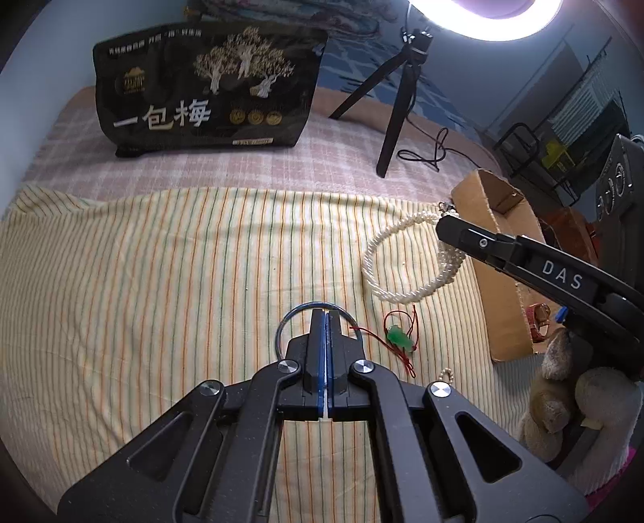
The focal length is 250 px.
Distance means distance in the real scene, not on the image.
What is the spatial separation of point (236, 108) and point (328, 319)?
223 mm

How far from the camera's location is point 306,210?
0.238 m

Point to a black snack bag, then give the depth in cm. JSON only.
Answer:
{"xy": [209, 89], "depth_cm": 18.4}

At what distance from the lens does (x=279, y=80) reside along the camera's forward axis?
199 millimetres

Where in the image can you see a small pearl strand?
(444, 376)

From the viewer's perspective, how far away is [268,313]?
0.611 ft

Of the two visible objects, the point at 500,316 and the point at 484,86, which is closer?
the point at 500,316

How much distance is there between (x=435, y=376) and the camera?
0.201 m

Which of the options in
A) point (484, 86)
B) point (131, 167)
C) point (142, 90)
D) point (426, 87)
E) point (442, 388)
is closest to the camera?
point (442, 388)

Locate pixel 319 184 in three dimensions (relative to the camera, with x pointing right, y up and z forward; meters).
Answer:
(-0.003, 0.075, 0.263)

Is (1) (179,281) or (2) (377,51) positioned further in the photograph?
(2) (377,51)

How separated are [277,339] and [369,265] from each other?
10.5cm

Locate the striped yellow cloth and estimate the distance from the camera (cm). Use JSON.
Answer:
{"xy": [161, 282], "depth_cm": 16.7}

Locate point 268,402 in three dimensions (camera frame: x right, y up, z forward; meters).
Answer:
(-0.015, -0.041, 0.058)

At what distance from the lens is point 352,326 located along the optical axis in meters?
0.201

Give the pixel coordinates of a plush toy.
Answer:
(571,402)

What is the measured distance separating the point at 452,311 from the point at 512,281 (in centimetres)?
7.8

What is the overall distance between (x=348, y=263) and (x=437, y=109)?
63.8 cm

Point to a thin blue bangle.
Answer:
(285, 320)

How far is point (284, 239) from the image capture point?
0.218 m

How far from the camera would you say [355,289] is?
0.716 ft

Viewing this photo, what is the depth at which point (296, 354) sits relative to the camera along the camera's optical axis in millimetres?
88
